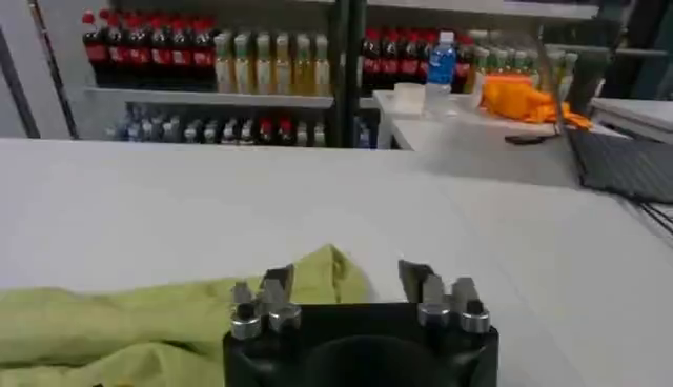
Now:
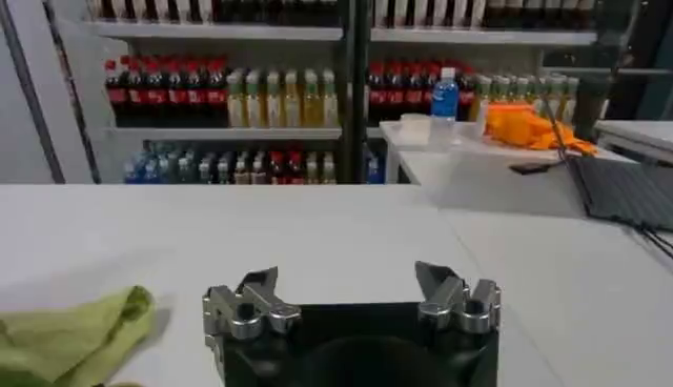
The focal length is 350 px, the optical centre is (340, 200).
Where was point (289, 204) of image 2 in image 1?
[279, 166]
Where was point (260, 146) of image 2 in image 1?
[248, 114]
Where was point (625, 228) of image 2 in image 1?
[618, 199]
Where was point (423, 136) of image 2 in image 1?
[417, 105]
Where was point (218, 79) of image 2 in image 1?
[204, 39]
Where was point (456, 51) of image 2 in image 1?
[454, 21]
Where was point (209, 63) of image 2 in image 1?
[196, 22]
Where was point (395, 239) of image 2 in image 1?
[389, 203]
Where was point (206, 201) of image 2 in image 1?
[191, 161]
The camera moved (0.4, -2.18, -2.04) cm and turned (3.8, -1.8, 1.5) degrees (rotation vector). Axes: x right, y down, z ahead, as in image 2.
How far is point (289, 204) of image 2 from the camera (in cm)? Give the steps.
Same point in image 1: (279, 166)
Lens distortion: small
With the camera's turn undone = (279, 166) rotated by (-3.8, 1.8, -1.5) degrees = (290, 191)
Parallax in y = 191 - 204 = -13 px
Pixels from centre = 191 - 200 = -9 px
Depth = (focal length * move down - pixels from centre * move ahead) / parallax = (350 * (-2.18) - (-9) * (-2.04)) / (-13) = (-763 - 18.36) / (-13) = -781.36 / (-13) = 60.1 cm
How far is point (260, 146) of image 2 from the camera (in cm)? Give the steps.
Same point in image 1: (248, 114)
Lens distortion: small
With the camera's turn undone = (248, 114) rotated by (-3.8, 1.8, -1.5) degrees = (259, 141)
Parallax in y = 141 - 146 = -5 px, too small to triangulate
Estimated depth: about 157.5 cm
